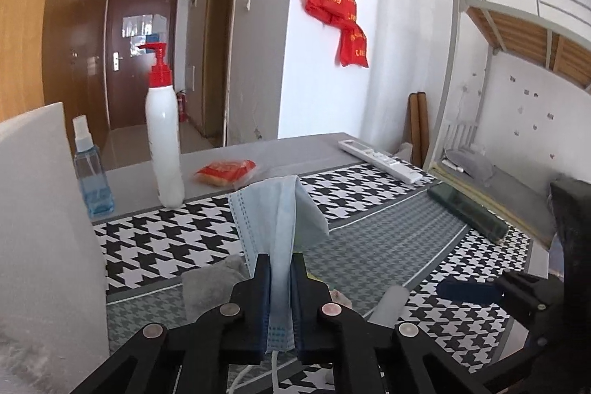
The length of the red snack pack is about 0.083 m.
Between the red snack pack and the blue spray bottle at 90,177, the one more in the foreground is the blue spray bottle.
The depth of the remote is 0.445 m.
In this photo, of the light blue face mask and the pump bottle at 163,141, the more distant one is the pump bottle.
